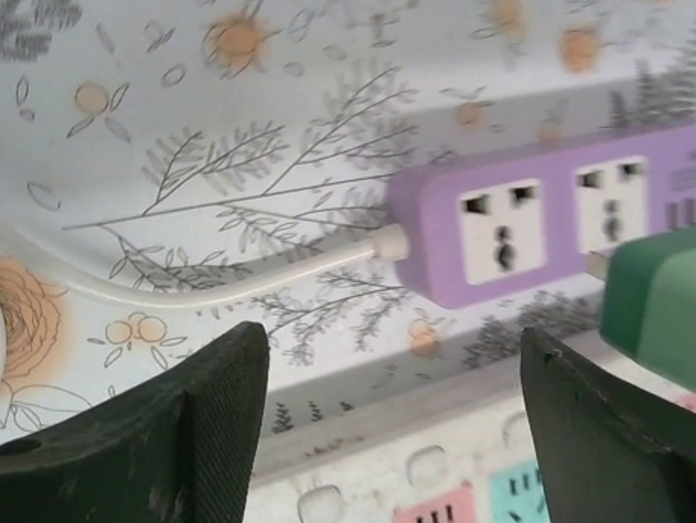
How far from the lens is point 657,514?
68 millimetres

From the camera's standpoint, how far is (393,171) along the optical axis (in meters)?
0.23

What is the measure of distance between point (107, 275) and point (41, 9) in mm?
82

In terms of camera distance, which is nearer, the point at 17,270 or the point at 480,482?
the point at 17,270

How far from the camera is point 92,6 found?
0.18m

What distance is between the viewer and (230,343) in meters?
0.13

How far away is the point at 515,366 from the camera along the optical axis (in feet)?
0.81

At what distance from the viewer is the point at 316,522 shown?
8.29 inches

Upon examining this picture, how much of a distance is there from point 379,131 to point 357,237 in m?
0.04

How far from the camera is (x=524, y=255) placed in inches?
8.53

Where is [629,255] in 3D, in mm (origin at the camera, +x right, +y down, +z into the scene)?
(62, -1, 126)

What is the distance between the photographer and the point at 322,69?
210 millimetres

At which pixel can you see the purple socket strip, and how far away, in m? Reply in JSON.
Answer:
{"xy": [576, 208], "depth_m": 0.219}

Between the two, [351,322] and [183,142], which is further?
[351,322]

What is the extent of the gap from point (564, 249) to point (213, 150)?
0.435 feet

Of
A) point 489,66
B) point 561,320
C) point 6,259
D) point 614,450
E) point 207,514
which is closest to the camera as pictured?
point 614,450

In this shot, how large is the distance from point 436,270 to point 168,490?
135 millimetres

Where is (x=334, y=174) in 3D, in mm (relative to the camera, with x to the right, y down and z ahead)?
(-5, -32, 219)
